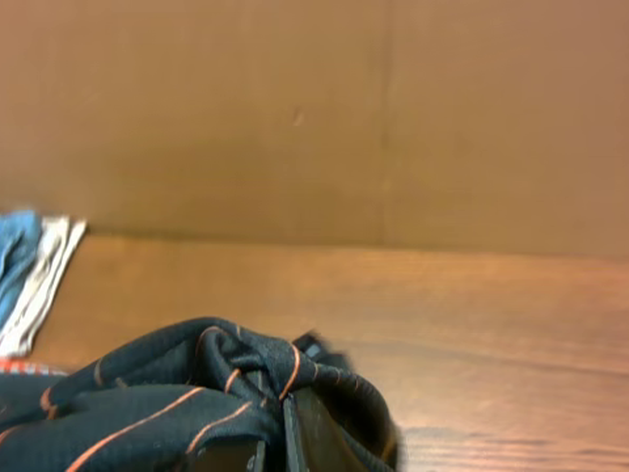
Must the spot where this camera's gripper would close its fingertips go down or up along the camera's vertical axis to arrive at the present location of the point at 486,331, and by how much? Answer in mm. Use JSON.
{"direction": "down", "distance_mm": 84}

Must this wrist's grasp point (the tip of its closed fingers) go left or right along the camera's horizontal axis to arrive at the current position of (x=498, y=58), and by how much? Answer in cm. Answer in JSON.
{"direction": "right", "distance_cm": 18.1}

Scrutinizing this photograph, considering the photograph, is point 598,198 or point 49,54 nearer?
point 49,54

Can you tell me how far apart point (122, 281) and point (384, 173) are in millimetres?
436

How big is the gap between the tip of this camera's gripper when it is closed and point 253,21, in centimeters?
39.5

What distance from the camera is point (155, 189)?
620 mm

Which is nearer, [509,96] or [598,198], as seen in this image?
[509,96]

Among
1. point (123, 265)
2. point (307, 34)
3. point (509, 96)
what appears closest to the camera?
point (307, 34)

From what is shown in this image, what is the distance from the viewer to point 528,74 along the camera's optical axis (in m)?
0.42

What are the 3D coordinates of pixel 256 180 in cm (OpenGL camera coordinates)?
(-8.1, 7.6, -57.8)

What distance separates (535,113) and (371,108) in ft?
0.54

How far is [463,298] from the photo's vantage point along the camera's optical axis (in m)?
0.58

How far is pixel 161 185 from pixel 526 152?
475 millimetres

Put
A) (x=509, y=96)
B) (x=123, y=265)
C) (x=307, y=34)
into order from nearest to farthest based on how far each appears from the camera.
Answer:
(x=307, y=34)
(x=509, y=96)
(x=123, y=265)

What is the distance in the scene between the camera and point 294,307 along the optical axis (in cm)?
59.7

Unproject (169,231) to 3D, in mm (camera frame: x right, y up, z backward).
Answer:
(-247, 8, -704)

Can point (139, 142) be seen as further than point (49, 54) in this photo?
Yes

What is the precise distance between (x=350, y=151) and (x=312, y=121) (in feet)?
0.20

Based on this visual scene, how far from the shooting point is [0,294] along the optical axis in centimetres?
57.3

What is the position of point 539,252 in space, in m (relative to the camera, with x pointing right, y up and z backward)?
(0.311, -0.023, -0.621)

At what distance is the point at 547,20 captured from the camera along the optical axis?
38.2 centimetres

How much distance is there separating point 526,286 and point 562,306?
46 mm

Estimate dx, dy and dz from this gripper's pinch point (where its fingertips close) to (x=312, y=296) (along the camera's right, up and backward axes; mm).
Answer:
(5, -52, -511)

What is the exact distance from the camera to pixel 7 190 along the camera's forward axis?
677 millimetres

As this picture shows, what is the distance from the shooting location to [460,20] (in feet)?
1.28

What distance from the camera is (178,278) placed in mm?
647

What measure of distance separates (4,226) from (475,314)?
27.82 inches
